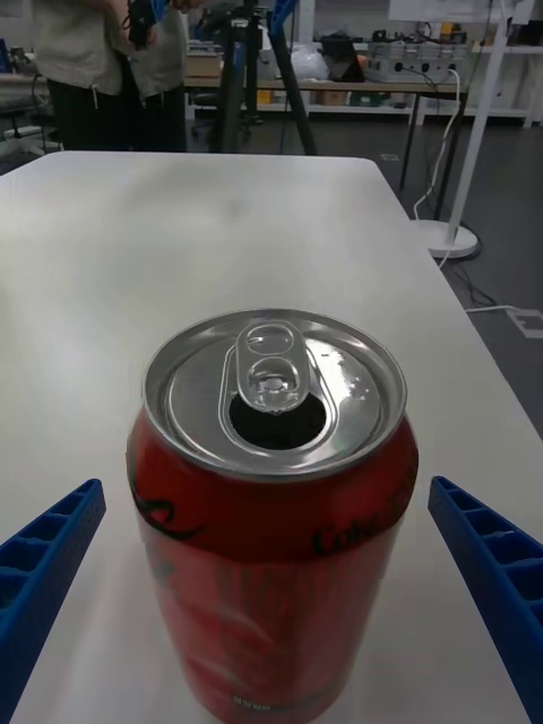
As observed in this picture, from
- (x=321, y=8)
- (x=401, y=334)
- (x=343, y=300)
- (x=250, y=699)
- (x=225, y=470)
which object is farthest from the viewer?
(x=321, y=8)

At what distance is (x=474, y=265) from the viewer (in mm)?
2168

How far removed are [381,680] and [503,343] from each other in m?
1.711

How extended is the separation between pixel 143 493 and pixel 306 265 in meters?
0.374

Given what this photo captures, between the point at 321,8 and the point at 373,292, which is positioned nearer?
the point at 373,292

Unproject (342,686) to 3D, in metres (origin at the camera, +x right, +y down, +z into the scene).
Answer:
(0.024, 0.107, 0.146)

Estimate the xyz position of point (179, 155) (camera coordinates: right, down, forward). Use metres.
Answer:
(-0.170, -0.392, 0.831)

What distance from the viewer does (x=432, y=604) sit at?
0.176 metres

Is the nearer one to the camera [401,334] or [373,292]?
[401,334]

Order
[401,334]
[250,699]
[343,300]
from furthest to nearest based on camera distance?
[343,300] → [401,334] → [250,699]

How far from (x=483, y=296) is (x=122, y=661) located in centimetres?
205.1

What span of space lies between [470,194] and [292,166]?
111.12 inches

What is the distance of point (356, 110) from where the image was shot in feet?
17.311

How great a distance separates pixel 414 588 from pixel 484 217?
9.820ft

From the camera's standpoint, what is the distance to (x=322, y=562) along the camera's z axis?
0.081 metres

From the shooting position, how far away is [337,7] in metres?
4.004

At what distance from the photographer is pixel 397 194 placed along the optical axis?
305.1 centimetres

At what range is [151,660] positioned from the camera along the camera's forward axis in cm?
16.0

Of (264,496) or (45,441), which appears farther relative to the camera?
(45,441)

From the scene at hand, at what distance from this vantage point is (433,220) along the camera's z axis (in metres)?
2.639

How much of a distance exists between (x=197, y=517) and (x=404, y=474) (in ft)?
0.139

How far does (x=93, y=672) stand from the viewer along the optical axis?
156 mm

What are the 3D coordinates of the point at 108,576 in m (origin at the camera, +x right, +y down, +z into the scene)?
(-0.068, 0.089, 0.185)
